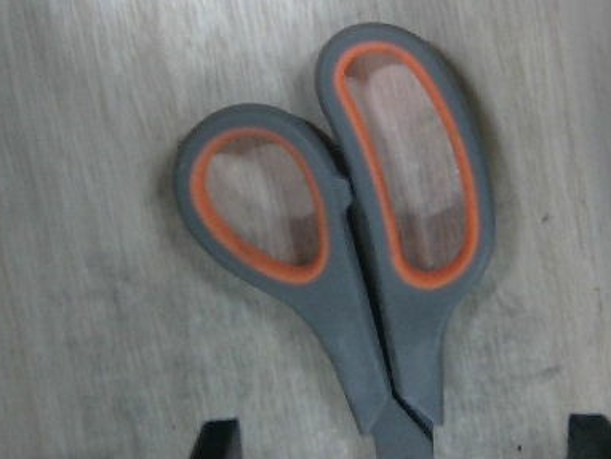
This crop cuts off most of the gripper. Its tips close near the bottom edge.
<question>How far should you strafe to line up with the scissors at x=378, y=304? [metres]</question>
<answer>0.004 m left.</answer>
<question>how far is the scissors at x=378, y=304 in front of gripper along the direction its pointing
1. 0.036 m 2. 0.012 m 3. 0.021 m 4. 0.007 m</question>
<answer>1</answer>
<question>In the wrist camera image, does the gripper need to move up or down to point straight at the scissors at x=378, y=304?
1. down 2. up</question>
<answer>2</answer>
